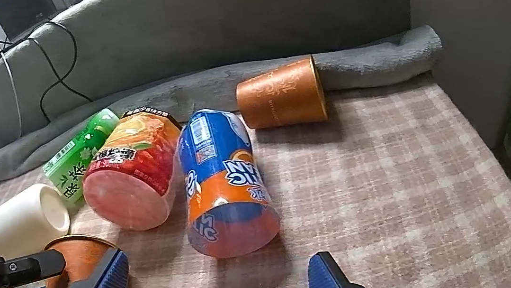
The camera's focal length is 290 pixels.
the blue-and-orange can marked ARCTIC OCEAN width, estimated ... 5.5 cm
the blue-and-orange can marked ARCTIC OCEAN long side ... 12.2 cm
